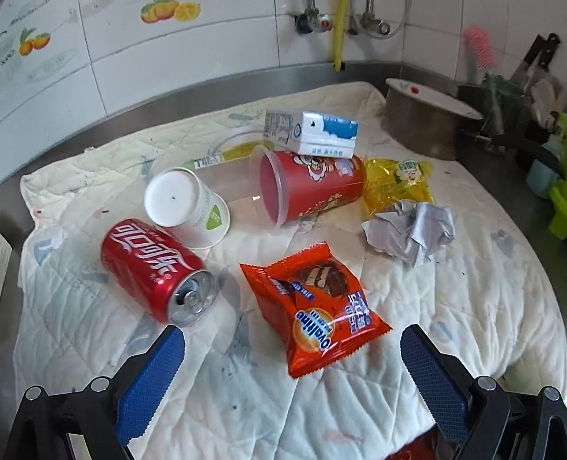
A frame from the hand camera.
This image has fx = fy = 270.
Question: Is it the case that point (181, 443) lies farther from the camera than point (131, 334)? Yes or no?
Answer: No

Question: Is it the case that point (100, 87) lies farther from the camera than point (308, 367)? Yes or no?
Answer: Yes

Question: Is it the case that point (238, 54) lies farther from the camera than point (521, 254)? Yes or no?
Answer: Yes

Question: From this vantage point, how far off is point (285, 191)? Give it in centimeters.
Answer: 24.1 cm

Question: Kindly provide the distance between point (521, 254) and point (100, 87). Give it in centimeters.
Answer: 67.0 cm

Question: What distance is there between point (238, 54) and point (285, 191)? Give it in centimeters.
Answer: 34.2 cm

